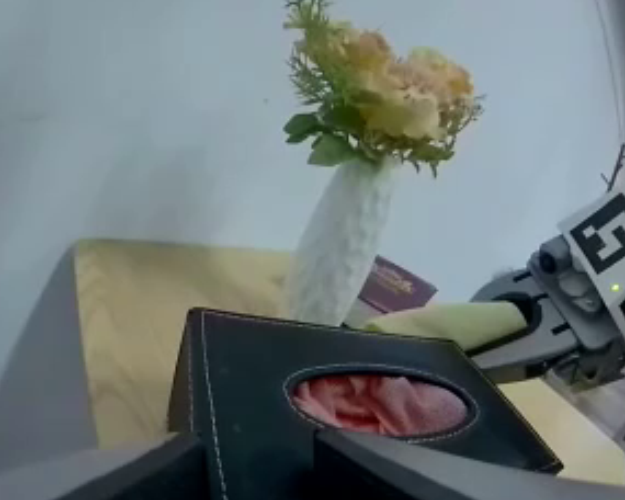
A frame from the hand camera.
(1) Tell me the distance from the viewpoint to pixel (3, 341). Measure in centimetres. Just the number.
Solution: 33.1
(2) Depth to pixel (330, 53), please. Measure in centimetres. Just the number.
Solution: 23.5
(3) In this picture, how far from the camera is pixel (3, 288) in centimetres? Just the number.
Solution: 31.5
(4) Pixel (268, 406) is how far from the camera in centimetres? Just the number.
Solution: 11.5
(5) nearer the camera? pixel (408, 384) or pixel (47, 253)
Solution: pixel (408, 384)
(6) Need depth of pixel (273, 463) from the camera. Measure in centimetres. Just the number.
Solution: 9.8
